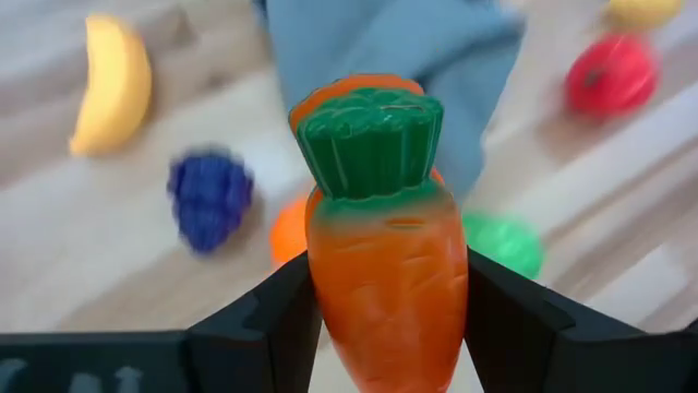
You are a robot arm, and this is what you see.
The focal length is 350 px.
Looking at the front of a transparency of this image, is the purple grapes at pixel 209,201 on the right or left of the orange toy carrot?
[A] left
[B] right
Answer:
[A] left
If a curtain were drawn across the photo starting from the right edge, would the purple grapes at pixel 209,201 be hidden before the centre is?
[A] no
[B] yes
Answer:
[A] no
